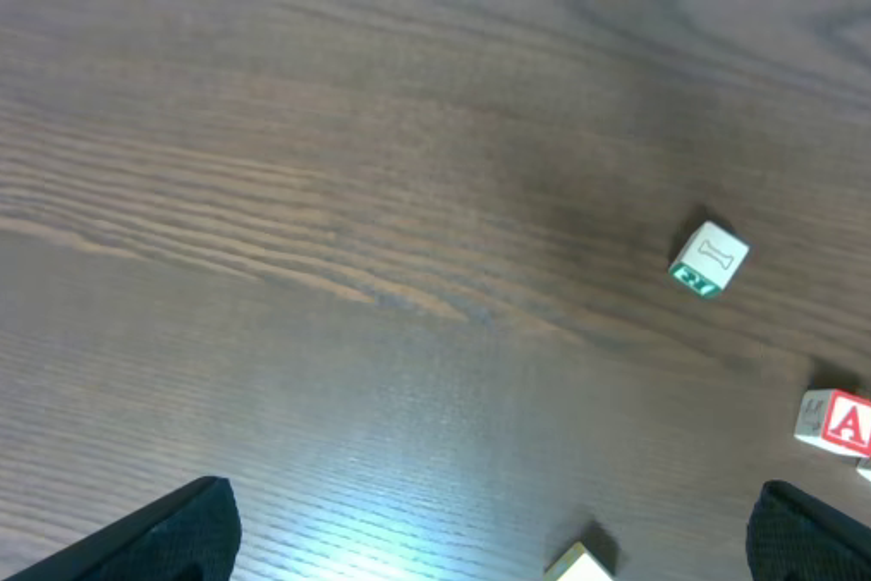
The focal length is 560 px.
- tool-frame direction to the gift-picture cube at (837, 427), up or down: down
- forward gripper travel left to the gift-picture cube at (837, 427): 176 mm
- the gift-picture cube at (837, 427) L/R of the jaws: right
